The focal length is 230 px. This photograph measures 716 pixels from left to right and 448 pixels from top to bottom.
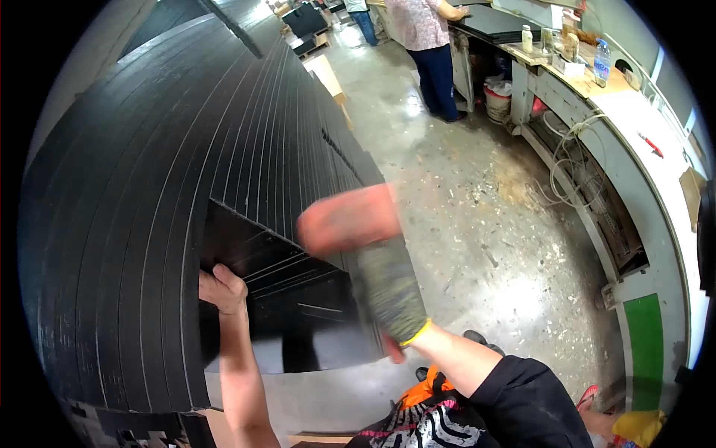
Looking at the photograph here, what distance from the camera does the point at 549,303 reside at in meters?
0.988

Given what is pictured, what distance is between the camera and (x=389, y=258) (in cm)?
27.6

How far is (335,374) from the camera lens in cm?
128.3

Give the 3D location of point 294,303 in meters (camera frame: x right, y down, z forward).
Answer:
(-0.138, 0.124, 0.410)

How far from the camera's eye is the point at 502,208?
126.8 centimetres

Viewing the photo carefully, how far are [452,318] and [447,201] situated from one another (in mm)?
759

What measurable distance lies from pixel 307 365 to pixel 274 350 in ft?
0.279

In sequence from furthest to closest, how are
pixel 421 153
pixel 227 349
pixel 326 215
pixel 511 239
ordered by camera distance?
pixel 421 153
pixel 511 239
pixel 227 349
pixel 326 215

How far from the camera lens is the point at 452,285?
1292 millimetres

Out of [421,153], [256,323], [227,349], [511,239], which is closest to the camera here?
[227,349]

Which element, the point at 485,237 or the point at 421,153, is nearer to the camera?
the point at 485,237

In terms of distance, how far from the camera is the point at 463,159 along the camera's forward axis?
150.1 centimetres

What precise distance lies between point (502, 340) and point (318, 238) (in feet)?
4.212

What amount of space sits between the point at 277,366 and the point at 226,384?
0.128m

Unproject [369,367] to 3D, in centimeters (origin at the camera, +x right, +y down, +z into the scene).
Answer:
(1.3, 76.9, 120.5)

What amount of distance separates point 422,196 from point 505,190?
0.591 m

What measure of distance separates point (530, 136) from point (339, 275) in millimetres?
1570

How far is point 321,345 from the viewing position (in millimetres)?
360

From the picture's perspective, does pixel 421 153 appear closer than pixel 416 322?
No

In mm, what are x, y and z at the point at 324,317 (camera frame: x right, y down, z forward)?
(-75, 137, 378)

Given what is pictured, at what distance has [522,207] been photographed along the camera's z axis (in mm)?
1220

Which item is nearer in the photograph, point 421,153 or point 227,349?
point 227,349

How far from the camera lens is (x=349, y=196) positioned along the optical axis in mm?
245
